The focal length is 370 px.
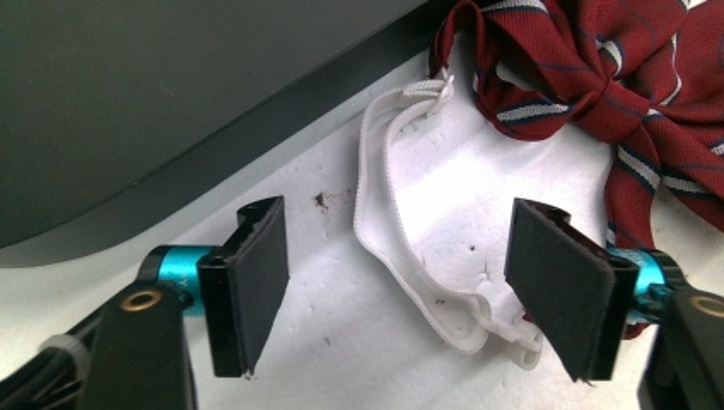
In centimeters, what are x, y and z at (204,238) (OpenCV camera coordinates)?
(-5.2, 1.1, 12.1)

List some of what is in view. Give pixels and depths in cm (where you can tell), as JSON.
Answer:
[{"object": "dark red striped bow tie", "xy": [615, 94]}, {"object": "black oval tray", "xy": [128, 110], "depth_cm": 12.8}, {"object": "white elastic strap", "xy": [383, 234], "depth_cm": 12.2}, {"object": "worktop", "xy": [342, 340], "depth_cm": 11.6}]

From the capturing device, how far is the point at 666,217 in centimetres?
12.9

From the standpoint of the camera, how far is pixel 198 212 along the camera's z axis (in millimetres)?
123

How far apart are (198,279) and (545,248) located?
0.232ft

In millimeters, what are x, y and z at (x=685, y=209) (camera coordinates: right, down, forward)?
(114, 1, 130)

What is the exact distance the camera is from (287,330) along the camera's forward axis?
0.381 ft

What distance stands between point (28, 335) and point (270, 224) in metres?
0.091

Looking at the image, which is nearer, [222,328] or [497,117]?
[222,328]

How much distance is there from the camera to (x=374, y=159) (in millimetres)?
127

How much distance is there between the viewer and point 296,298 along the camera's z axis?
0.118 m

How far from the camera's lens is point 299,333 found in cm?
11.6

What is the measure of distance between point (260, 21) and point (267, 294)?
0.105 m

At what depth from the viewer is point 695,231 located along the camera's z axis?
0.422 ft

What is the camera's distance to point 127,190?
0.093 metres

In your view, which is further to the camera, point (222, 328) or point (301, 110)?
point (301, 110)

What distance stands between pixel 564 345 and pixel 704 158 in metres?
0.085
